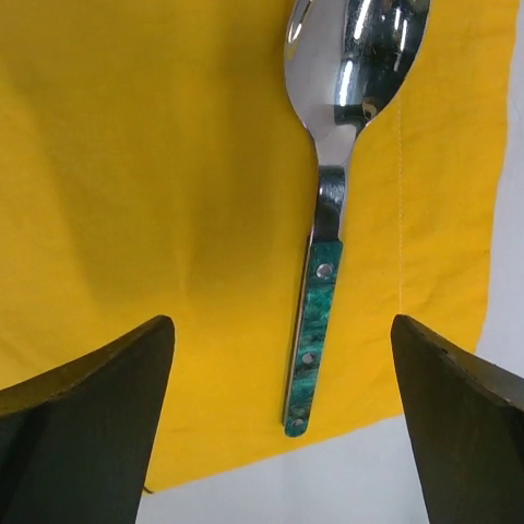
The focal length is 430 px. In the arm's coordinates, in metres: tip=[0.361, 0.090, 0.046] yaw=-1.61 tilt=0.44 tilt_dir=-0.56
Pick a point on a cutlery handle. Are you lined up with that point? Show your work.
Cutlery handle: at (322, 257)
Where the gripper would land: (267, 285)
Error right in the picture ≈ 0.020 m
Error up in the picture ≈ 0.014 m
Picture right, in the arm's axes = (cos(yaw), sin(yaw)) = (cos(-1.61), sin(-1.61)) = (-0.039, -0.999)
Picture up, in the arm's axes = (-sin(yaw), cos(yaw)) = (0.999, -0.039)
Move = error right * picture right + error up * picture up = 0.020 * (-0.039, -0.999) + 0.014 * (0.999, -0.039) = (0.013, -0.021) m
Target = tip + move = (0.361, 0.090) + (0.013, -0.021) = (0.374, 0.069) m
Length of the move = sqrt(0.013^2 + (-0.021)^2) = 0.025 m
Lined up (within 0.02 m)? 0.025 >= 0.02, so no
